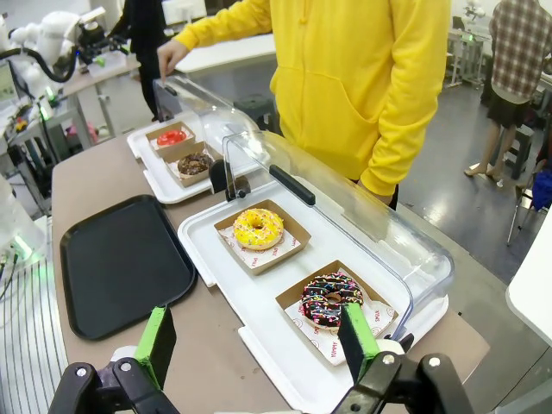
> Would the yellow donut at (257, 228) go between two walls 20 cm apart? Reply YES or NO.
YES
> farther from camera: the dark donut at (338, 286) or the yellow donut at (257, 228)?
the yellow donut
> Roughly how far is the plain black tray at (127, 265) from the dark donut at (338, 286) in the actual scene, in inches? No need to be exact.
16 in
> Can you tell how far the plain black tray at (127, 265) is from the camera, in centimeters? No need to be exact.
58 cm
